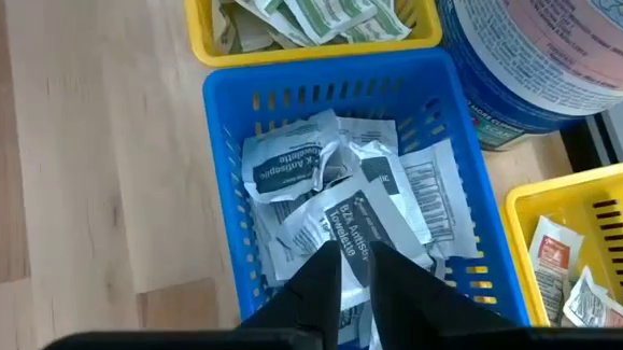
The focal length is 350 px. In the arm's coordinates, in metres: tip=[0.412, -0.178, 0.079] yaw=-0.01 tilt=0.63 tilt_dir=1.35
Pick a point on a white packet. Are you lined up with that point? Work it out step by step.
White packet: at (364, 220)
Spot straight below the gripper: (322, 266)
Offset right in the image: about 0.010 m
Offset up in the image: about 0.017 m
Image right, in the arm's axes = (cos(yaw), sin(yaw)) = (cos(-0.01), sin(-0.01)) = (1.000, -0.010)
Image up, in the arm's axes = (-sin(yaw), cos(yaw)) = (0.010, 1.000)
Move = offset right * image right + offset up * image up = 0.010 * (1.000, -0.010) + 0.017 * (0.010, 1.000) = (0.010, 0.017) m
Target = tip + move = (0.412, -0.178) + (0.010, 0.017) = (0.422, -0.161) m
Distance to move = sqrt(0.010^2 + 0.017^2) = 0.01972 m
Lined up (within 0.02 m)? 0.01972 < 0.02, so yes
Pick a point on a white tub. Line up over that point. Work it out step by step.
White tub: at (577, 54)
Spot straight below the gripper: (322, 266)
Offset right in the image: about 0.076 m
Offset up in the image: about 0.070 m
Image right, in the arm's axes = (cos(yaw), sin(yaw)) = (cos(-0.01), sin(-0.01)) = (1.000, -0.010)
Image up, in the arm's axes = (-sin(yaw), cos(yaw)) = (0.010, 1.000)
Move = offset right * image right + offset up * image up = 0.076 * (1.000, -0.010) + 0.070 * (0.010, 1.000) = (0.077, 0.069) m
Target = tip + move = (0.412, -0.178) + (0.077, 0.069) = (0.489, -0.109) m
Distance to move = sqrt(0.077^2 + 0.069^2) = 0.103 m
Lined up before the move (within 0.02 m)? 0.103 >= 0.02, so no
